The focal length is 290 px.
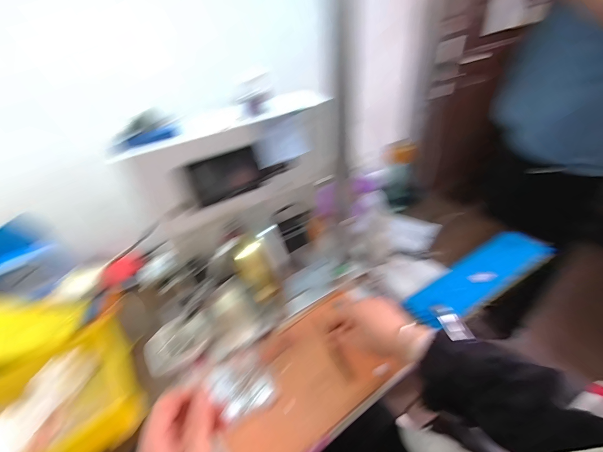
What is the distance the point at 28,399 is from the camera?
45.1 cm

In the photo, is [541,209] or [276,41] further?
[541,209]

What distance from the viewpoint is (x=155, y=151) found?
1.327 ft

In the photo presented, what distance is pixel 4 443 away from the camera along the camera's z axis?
16.05 inches

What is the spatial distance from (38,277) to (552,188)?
1.981 m

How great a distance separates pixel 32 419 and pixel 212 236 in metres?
0.383

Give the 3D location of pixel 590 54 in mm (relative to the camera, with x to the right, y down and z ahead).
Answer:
(628, -372, 621)

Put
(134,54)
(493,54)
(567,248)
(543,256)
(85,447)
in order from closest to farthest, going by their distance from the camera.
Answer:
(85,447) → (543,256) → (134,54) → (493,54) → (567,248)

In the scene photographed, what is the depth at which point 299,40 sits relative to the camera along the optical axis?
0.623 meters

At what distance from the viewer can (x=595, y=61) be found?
2.045 ft

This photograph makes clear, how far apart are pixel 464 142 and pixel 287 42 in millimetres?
1055

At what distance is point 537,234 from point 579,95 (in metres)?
1.070

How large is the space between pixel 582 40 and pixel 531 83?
0.241 m

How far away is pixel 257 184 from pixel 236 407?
0.363m

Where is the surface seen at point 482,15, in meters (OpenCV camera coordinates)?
(0.655, -0.763, 1.036)

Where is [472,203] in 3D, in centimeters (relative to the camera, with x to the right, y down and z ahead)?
(89.6, -12.0, 150.0)

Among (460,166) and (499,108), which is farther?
(460,166)

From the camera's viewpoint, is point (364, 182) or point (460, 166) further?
point (460, 166)

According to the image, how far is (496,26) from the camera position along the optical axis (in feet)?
3.374

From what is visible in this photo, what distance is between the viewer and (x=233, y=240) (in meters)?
0.471

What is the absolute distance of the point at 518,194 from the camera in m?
1.479

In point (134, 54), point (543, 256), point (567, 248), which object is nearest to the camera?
point (543, 256)

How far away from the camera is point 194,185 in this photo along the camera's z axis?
45.7 cm
